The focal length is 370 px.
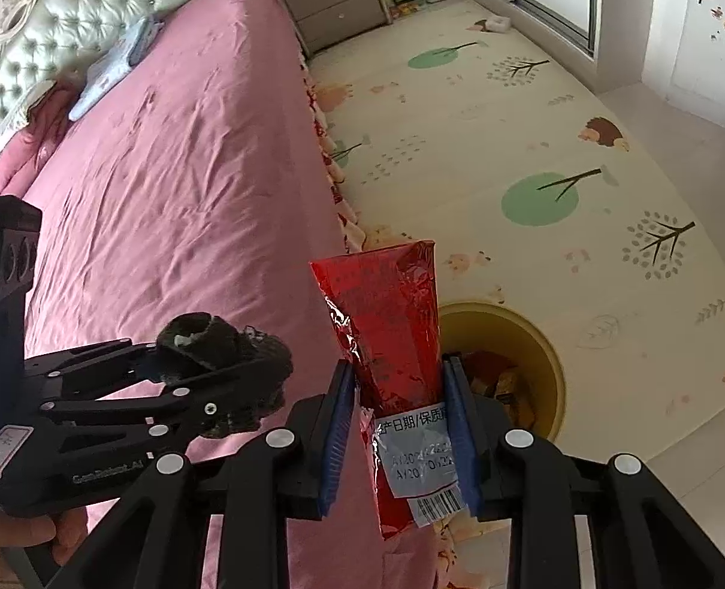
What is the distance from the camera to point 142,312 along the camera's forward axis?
0.409 m

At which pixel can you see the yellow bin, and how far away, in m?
(549,353), 0.464 m

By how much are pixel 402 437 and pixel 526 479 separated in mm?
50

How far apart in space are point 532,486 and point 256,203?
42.7 cm

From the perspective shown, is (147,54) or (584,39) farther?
(147,54)

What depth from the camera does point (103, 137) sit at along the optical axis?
0.784m

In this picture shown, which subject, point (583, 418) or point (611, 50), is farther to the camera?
point (611, 50)

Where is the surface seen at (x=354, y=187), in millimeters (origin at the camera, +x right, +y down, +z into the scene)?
(-26, -306, 1030)

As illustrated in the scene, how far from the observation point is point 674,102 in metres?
0.748

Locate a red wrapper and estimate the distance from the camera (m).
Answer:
[393, 349], 0.116 m

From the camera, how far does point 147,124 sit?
25.55 inches

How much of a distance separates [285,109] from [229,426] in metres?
0.615

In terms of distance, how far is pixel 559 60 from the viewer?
0.962 meters

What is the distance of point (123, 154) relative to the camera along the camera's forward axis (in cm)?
63.8

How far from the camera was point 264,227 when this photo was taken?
1.346 feet

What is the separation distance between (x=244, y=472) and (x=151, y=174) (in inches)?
24.42

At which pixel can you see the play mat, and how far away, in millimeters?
[518,113], 940 millimeters

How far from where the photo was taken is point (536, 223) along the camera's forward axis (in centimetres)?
80.5

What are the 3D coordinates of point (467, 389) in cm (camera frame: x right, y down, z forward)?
(3.0, 2.8, 10.1)

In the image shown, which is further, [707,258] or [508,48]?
[508,48]
